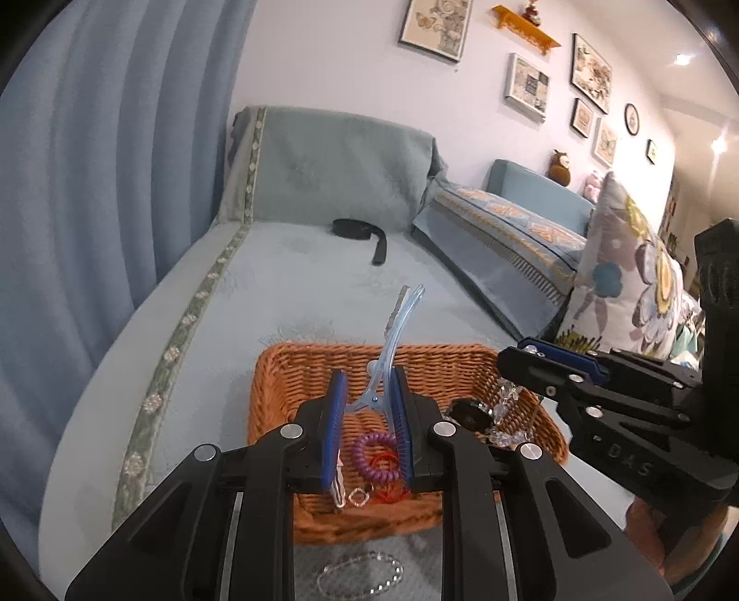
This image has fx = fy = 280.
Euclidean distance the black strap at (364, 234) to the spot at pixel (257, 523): 94.2 cm.
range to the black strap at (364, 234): 94.0 cm.
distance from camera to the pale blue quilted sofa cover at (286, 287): 53.2 cm.
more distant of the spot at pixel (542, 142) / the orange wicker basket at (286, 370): The spot at pixel (542, 142).
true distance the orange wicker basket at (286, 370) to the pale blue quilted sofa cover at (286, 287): 28.7 cm.
